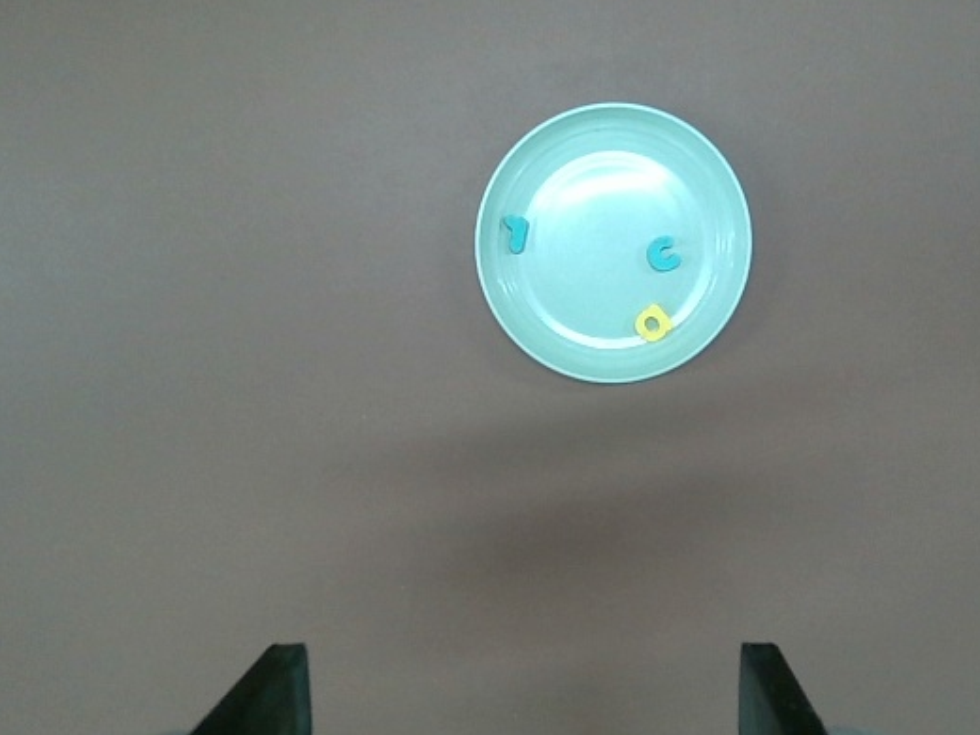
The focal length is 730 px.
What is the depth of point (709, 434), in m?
0.57
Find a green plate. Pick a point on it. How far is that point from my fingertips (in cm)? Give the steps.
Where the fingertips would meet: at (527, 659), depth ≈ 16.4 cm
Green plate: at (587, 310), depth ≈ 54.8 cm
Ahead = object depth − fingertip depth = 54.8 − 16.4 = 38.4 cm
Right of the fingertips ≈ 2.1 cm
Down from the fingertips ≈ -11.7 cm
Distance = √(ahead² + right² + down²) = √(38.4² + 2.1² + (-11.7)²) = 40.2 cm
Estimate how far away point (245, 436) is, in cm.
57.0
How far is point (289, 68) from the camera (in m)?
0.52
